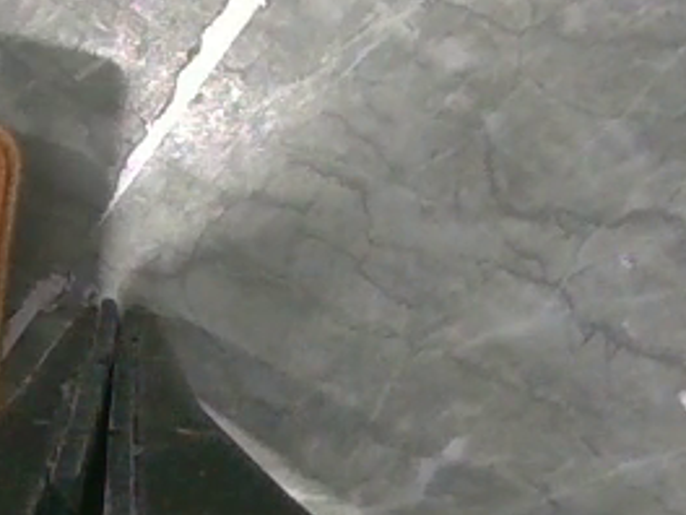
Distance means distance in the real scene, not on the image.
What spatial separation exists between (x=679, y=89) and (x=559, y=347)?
0.033 m

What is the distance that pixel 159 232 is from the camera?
0.475ft

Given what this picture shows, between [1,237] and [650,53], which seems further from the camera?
[1,237]

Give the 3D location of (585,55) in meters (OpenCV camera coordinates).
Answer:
(0.025, -0.022, 0.124)

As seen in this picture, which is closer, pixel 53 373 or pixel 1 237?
pixel 53 373

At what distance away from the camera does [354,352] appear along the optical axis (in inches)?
5.71

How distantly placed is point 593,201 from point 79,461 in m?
0.066

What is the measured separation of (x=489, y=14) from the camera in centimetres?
12.5

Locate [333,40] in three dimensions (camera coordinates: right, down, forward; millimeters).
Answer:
(-1, -25, 130)

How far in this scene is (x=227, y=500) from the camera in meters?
0.084

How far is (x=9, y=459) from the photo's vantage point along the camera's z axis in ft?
0.297

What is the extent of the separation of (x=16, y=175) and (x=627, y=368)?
0.079 m

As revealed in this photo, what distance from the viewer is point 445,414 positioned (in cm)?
14.5

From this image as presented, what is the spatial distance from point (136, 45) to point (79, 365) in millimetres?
41

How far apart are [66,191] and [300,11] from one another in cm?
4.1

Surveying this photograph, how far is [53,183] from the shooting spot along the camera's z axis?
0.145 m

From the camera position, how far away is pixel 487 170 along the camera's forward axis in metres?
0.132

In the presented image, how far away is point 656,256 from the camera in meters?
0.131

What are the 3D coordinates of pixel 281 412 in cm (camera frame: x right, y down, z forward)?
(-0.9, 2.0, 15.1)
